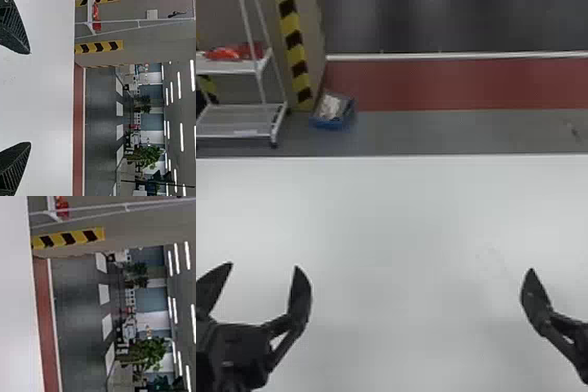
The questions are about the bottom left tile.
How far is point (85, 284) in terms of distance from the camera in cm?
513.1

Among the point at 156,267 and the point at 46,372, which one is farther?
the point at 156,267

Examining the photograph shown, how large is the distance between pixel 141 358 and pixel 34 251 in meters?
6.98

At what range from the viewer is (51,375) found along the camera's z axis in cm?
286.8

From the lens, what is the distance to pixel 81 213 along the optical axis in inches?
85.00

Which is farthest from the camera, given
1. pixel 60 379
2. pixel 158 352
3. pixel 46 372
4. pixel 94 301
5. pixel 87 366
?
pixel 158 352

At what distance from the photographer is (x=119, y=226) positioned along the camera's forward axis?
6.978 ft

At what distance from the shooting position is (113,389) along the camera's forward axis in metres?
6.96

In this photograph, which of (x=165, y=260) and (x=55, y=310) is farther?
(x=165, y=260)

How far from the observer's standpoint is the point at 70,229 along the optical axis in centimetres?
218.0

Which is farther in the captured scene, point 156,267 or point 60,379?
point 156,267

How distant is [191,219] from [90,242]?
84.2 centimetres

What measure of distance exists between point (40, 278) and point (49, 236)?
29.01 inches

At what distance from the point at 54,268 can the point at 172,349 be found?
6.87 metres

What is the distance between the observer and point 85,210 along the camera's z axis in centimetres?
215.6

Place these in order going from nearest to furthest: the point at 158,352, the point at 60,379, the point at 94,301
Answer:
1. the point at 60,379
2. the point at 94,301
3. the point at 158,352

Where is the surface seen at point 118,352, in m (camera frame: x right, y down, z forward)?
(0.692, 2.000, 8.942)

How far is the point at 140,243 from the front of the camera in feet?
8.42

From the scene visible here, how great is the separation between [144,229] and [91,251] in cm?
84.0

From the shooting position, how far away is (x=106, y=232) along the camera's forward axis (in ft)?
7.06

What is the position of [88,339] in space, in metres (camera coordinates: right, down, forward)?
(-0.183, 0.856, 4.923)

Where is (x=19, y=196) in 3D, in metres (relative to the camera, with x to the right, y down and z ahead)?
(-0.174, -0.218, 0.570)

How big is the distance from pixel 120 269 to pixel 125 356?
305.0 centimetres
